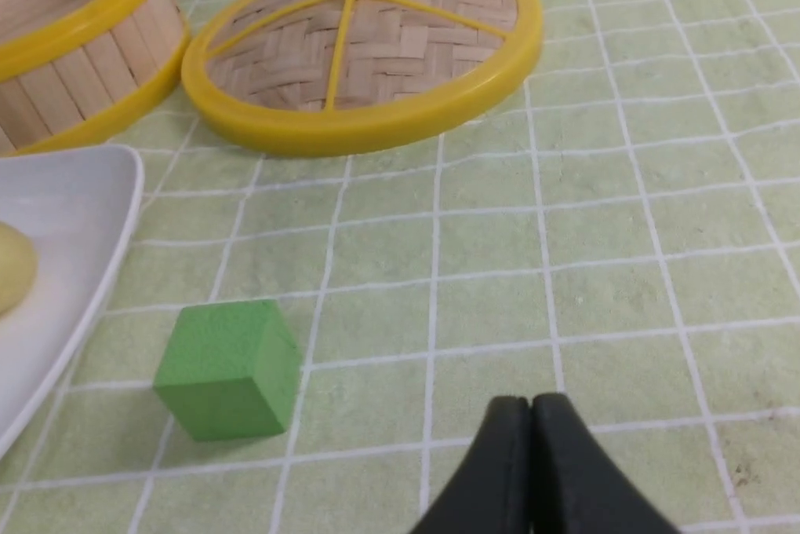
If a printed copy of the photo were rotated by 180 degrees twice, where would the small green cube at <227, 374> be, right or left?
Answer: Left
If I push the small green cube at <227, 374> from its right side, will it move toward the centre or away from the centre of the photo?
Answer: Away from the centre
